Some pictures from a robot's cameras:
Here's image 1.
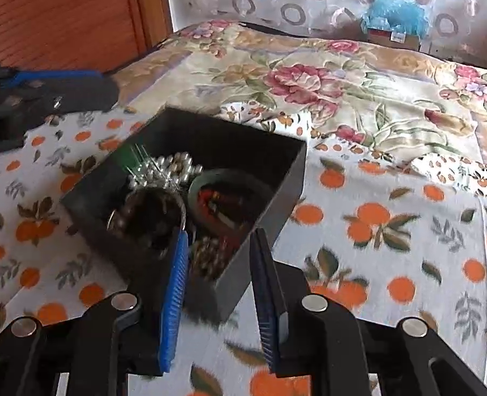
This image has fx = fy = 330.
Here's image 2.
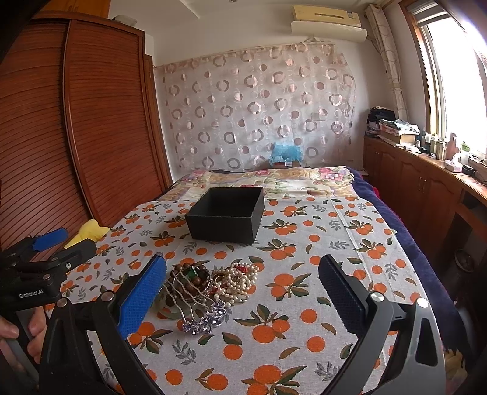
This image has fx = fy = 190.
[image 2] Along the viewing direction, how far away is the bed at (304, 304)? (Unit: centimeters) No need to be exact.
21
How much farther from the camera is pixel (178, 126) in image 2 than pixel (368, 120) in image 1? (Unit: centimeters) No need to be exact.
129
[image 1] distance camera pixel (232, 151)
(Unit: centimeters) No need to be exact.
26
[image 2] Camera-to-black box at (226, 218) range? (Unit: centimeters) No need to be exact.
32
